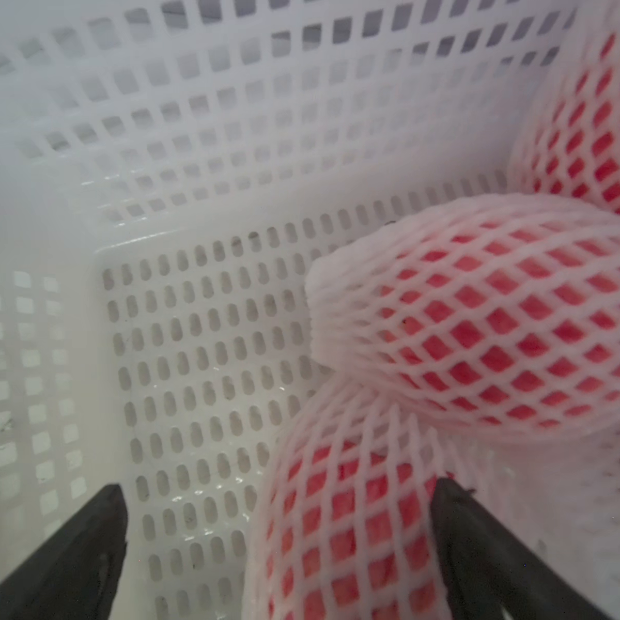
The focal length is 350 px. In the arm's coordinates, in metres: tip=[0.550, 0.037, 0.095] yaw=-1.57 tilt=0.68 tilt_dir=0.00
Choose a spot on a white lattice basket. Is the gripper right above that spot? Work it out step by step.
White lattice basket: pixel (74, 184)
Going straight down, the gripper lands at: (274, 483)
Gap right in the picture ≈ -0.079 m
Gap up in the picture ≈ 0.099 m
Picture right, in the arm's axes = (cos(yaw), sin(yaw)) = (cos(-1.57), sin(-1.57)) = (0.001, -1.000)
Picture up, in the arm's axes = (-sin(yaw), cos(yaw)) = (1.000, 0.001)
Move = gap right × picture right + gap up × picture up = -0.079 × (0.001, -1.000) + 0.099 × (1.000, 0.001) = (0.099, 0.079) m
Goal = tip + move = (0.550, 0.037) + (0.099, 0.079) = (0.649, 0.116) m
Length of the move = √(0.099² + 0.079²) = 0.127 m
Lined up (within 0.02 m)? 0.127 ≥ 0.02, so no
